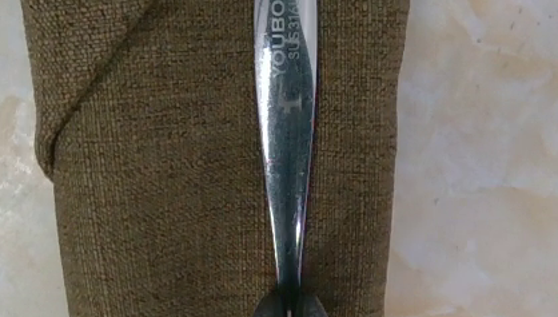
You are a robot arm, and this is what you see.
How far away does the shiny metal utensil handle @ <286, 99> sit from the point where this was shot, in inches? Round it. 5 in.
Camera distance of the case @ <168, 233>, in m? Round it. 0.13 m.
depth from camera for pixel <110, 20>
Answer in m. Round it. 0.11 m.
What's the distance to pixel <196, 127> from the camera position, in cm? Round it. 12 cm.
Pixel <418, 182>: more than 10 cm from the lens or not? Yes.
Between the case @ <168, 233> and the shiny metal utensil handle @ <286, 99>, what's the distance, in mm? 40 mm.
